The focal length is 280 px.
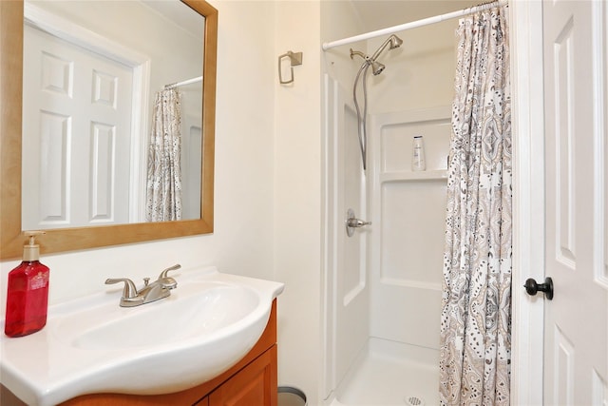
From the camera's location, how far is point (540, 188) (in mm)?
936

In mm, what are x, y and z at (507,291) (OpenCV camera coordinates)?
(770, 334, 1069)

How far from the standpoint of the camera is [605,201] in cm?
58

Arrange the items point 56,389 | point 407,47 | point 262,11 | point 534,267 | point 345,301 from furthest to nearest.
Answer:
point 407,47, point 345,301, point 262,11, point 534,267, point 56,389

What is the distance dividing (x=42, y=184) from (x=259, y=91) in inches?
38.8

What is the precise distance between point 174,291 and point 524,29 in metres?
1.47

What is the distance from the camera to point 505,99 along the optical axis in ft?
3.63

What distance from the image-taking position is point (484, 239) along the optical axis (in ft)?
3.70

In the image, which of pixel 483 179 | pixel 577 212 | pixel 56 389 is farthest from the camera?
pixel 483 179

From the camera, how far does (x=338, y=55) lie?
1.65 meters

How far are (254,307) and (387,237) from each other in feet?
5.16

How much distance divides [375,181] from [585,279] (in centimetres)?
160

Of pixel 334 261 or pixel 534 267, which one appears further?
pixel 334 261

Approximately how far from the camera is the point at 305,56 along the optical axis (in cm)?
145

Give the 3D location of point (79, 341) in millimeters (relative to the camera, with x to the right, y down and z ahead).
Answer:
(-474, 292, 597)

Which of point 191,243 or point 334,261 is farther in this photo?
point 334,261

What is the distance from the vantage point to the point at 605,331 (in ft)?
1.84

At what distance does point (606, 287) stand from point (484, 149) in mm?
704

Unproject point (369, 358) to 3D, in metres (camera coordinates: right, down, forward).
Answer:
(0.48, 1.16, 2.10)

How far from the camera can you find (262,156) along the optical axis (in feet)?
4.73

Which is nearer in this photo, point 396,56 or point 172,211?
point 172,211

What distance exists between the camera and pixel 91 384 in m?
0.45

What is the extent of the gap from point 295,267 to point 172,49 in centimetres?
108
